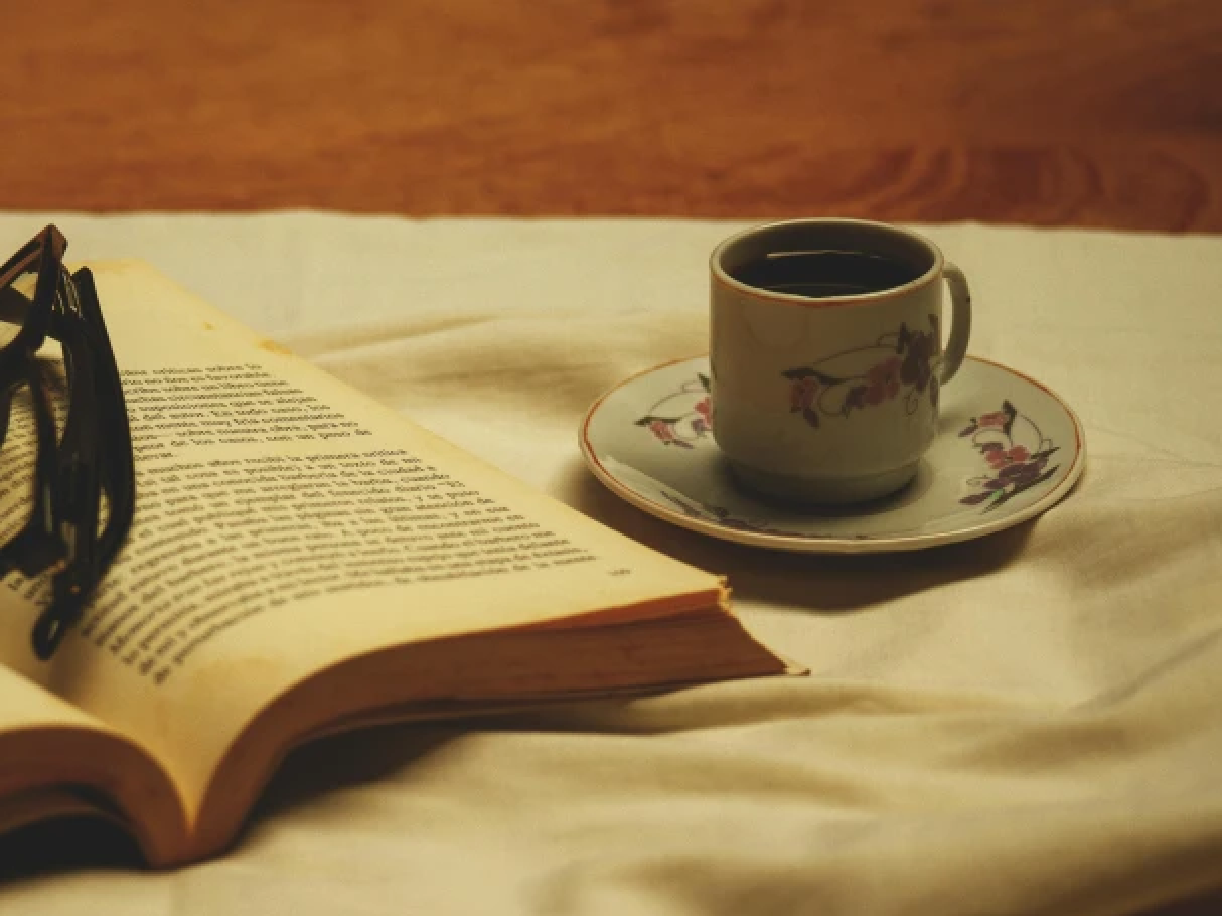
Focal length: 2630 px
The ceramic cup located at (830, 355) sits 61.3 centimeters from the camera.
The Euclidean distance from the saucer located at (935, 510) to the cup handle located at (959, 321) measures 5.6 centimeters.
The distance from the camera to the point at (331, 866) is 51.8 centimeters.
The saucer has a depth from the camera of 62.6 centimeters.
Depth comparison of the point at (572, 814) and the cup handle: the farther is the cup handle.
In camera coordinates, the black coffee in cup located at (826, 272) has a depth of 64.1 centimeters.
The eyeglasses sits 58.9 centimeters from the camera.
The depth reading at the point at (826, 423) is 62.0 centimeters.
